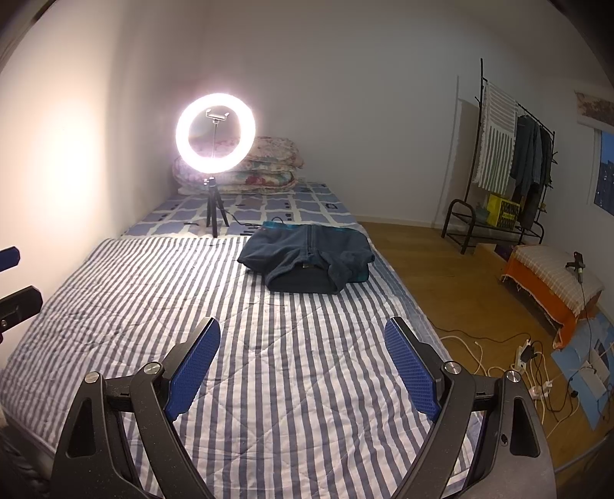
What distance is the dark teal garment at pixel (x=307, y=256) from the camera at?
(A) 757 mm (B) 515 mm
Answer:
B
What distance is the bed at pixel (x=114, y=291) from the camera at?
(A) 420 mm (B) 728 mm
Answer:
A
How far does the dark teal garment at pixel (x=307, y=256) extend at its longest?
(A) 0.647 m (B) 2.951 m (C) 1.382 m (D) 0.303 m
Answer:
D
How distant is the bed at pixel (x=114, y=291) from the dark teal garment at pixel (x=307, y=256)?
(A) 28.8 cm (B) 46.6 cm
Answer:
B
